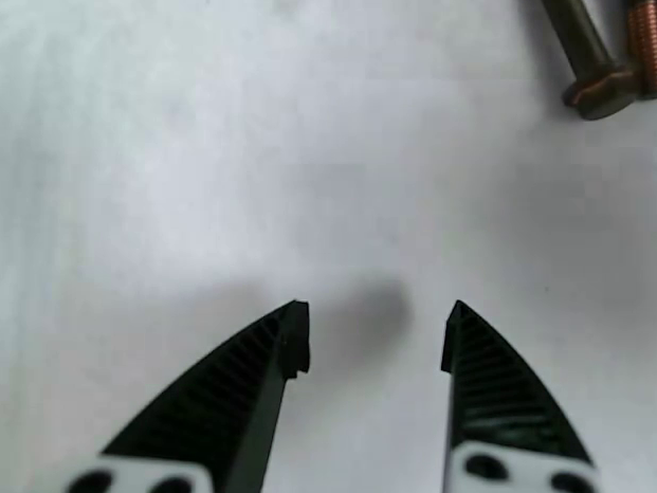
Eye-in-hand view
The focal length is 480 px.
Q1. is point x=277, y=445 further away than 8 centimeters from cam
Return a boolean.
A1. true

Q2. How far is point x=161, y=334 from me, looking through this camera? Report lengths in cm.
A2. 14.5 centimeters or so.

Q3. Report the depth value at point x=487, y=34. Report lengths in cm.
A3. Roughly 15.2 centimeters from the viewpoint.

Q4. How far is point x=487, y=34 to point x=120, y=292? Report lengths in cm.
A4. About 14.1 centimeters.

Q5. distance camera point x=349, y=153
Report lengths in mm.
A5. Looks like 149 millimeters.

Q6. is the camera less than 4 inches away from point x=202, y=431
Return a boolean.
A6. true

